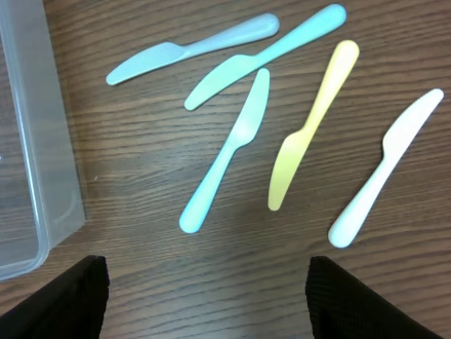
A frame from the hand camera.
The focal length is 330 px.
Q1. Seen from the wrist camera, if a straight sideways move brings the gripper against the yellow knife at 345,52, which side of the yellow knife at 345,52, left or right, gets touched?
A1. left

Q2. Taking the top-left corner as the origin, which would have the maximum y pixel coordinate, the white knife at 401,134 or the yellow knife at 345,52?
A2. the white knife

